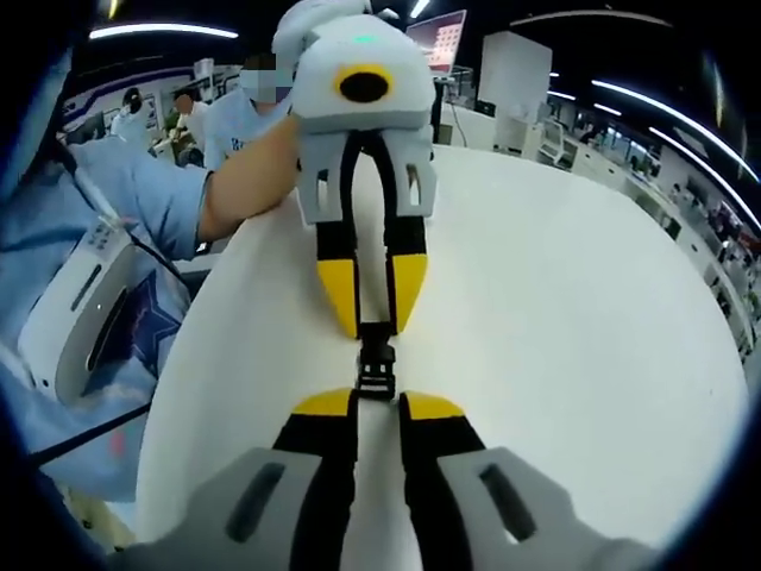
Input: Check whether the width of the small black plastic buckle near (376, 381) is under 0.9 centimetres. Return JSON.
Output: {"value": false}
